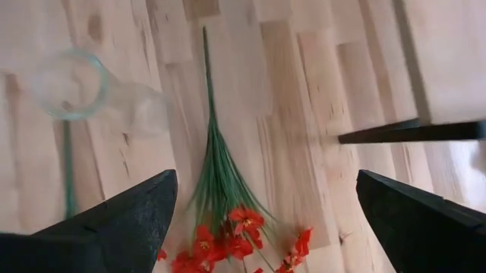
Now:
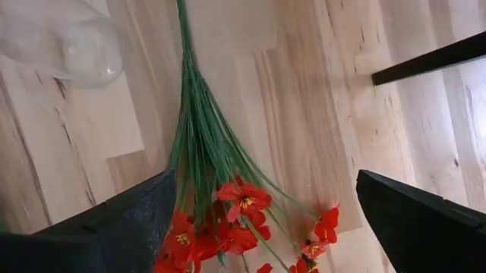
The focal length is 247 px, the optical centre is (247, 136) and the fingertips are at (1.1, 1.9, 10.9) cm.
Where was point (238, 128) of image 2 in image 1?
[244, 170]
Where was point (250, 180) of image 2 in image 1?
[250, 206]
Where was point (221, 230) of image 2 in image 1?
[229, 240]
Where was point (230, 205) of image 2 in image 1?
[236, 224]
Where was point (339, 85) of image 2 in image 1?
[315, 142]
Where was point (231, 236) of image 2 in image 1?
[236, 245]
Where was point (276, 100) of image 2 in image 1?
[271, 151]
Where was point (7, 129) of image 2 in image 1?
[88, 164]
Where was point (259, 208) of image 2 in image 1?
[256, 227]
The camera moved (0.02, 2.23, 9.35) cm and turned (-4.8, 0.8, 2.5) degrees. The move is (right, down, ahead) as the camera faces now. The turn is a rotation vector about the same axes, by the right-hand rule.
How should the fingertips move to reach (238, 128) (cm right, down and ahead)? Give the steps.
Match in image 1: (244, 170)
Lens distortion: small
With the camera's turn undone = (244, 170) rotated by (4.8, -0.8, -2.5) degrees = (242, 149)
Parallax in y = 149 - 128 = 21 px
Pixels from centre = 149 - 136 = 13 px
Depth = (focal length * move down - pixels from centre * move ahead) / parallax = (247 * 2.23 - 13 * 9.35) / 21 = (550.81 - 121.55) / 21 = 429.26 / 21 = 20.4 cm
Right of the camera = (x - centre x) * depth / focal length = (238 - 247) * 20.4 / 247 = -0.7 cm
Down from the camera = (y - centre y) * depth / focal length = (128 - 136) * 20.4 / 247 = -0.7 cm
From the fingertips = (right, down, depth) - fingertips = (-0.7, -0.7, 20.4) - (1.1, 1.9, 10.9) = (-1.8, -2.6, 9.5) cm
Between the fingers? no
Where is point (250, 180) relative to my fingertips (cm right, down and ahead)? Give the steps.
Match in image 1: (250, 206)
Lens distortion: small
With the camera's turn undone = (250, 206) rotated by (4.8, -0.8, -2.5) degrees = (249, 184)
Parallax in y = 184 - 180 = 4 px, too small to triangulate
Depth by eye: about 20.3 cm
Right of the camera = (x - centre x) * depth / focal length = (250 - 247) * 20.3 / 247 = 0.2 cm
Down from the camera = (y - centre y) * depth / focal length = (180 - 136) * 20.3 / 247 = 3.6 cm
From the fingertips = (right, down, depth) - fingertips = (0.2, 3.6, 20.3) - (1.1, 1.9, 10.9) = (-0.9, 1.7, 9.4) cm
Between the fingers? no
